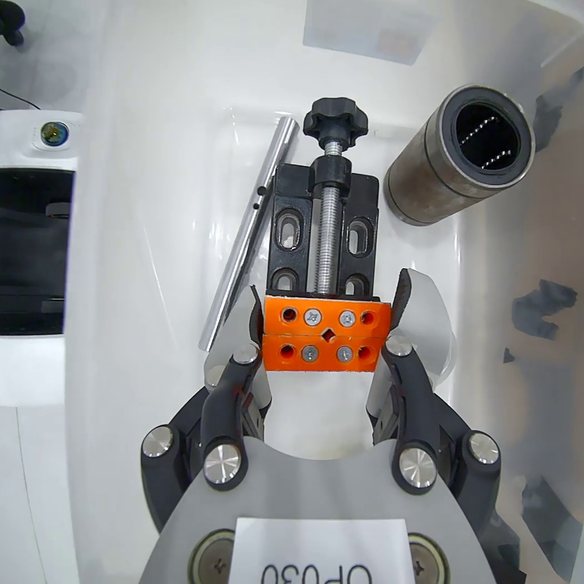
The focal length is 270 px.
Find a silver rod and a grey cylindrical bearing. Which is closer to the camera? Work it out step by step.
Silver rod: pixel (249, 231), depth ≈ 17.1 cm
Grey cylindrical bearing: pixel (458, 157), depth ≈ 11.6 cm
Compare the depths: 11.6 < 17.1
Closer to the camera: grey cylindrical bearing
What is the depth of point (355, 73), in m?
0.18
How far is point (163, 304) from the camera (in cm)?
16.7
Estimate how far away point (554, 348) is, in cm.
12.3
